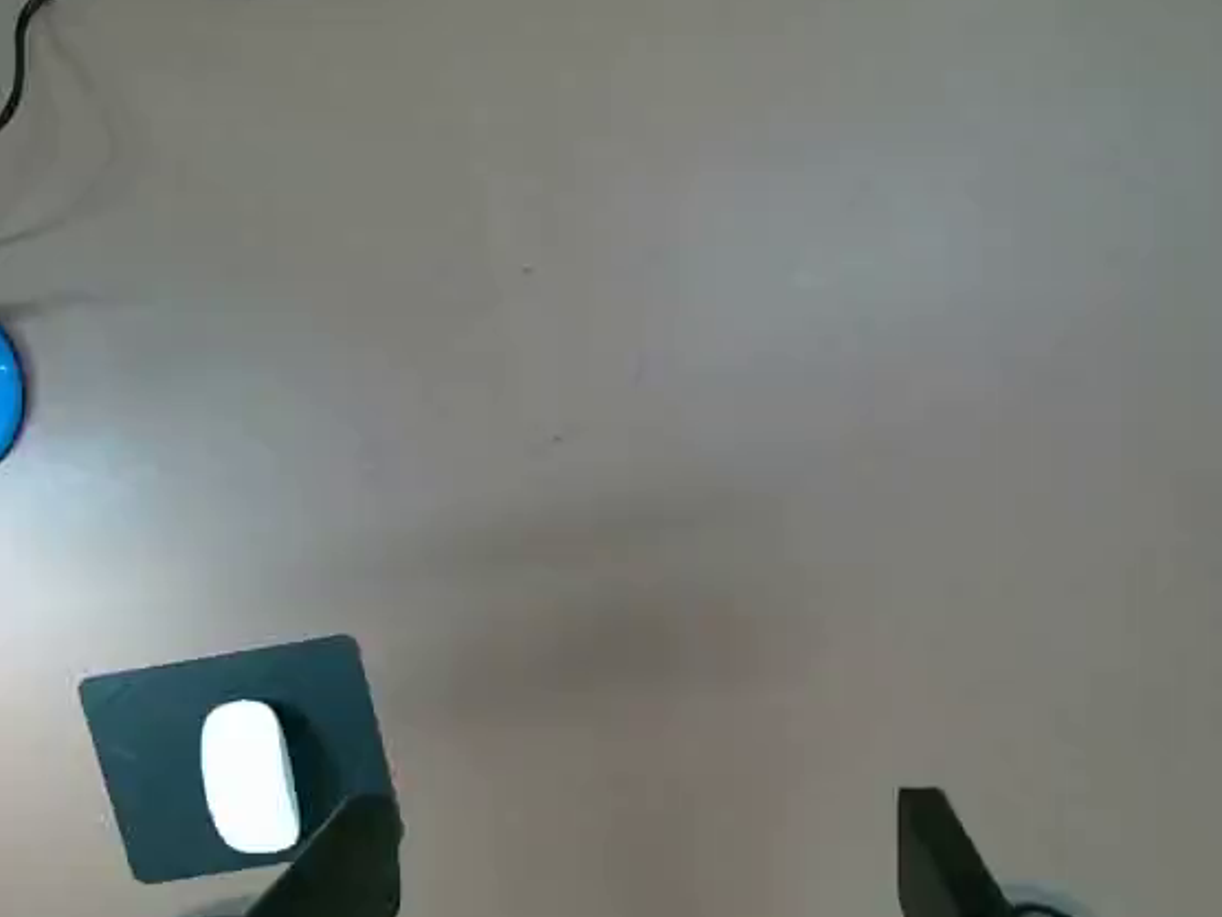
How long is it, the mouse at (245,775)? No need to be exact.
Answer: approx. 112 mm
Guess how far the mouse at (245,775) is from the lens. No need to be exact.
Answer: approx. 588 mm
Test: the mouse at (245,775) width greater than 39 mm? Return a boolean.
Answer: true
